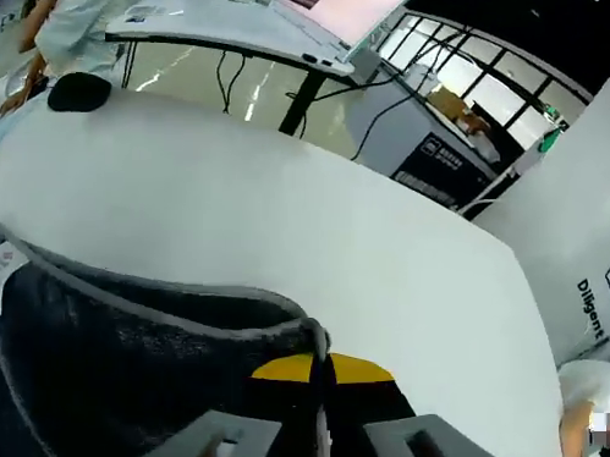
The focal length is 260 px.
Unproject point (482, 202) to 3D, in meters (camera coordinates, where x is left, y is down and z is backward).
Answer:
(-1.647, -0.251, -1.987)

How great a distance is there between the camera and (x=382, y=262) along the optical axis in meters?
0.29

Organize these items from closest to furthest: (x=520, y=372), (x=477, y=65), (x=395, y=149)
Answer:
(x=520, y=372) → (x=395, y=149) → (x=477, y=65)

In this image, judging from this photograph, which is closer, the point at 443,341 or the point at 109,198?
the point at 109,198

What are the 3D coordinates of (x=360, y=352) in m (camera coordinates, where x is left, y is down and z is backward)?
(-0.046, 0.108, -0.201)

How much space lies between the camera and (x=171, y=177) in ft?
0.71

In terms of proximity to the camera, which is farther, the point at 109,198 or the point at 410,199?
the point at 410,199

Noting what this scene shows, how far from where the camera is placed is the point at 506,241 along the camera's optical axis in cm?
180.3

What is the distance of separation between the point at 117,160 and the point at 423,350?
36.6 cm

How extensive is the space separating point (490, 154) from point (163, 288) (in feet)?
7.82

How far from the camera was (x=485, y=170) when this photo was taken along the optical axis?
5.856 feet

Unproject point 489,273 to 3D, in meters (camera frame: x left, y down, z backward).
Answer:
(-0.388, 0.095, -0.437)

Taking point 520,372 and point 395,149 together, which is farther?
point 395,149

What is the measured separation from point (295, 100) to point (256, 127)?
17.4cm

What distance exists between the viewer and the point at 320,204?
296 millimetres

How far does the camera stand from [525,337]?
0.37 metres

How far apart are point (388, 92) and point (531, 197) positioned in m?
1.62

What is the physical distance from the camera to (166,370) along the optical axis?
11.3cm

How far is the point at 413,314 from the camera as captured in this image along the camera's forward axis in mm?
260

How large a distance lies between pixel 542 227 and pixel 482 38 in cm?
351.3

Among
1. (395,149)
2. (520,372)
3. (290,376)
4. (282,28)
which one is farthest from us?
(395,149)

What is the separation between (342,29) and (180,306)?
323 mm

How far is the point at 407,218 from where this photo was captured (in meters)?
0.38
